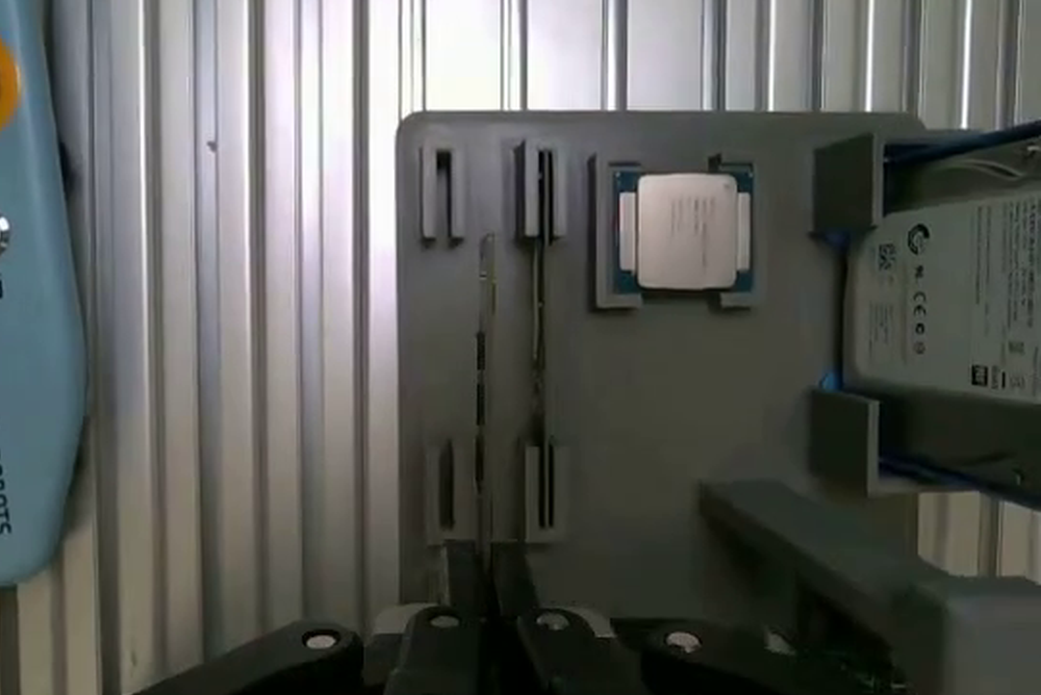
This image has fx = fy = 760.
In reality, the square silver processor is 4.9 cm wide.
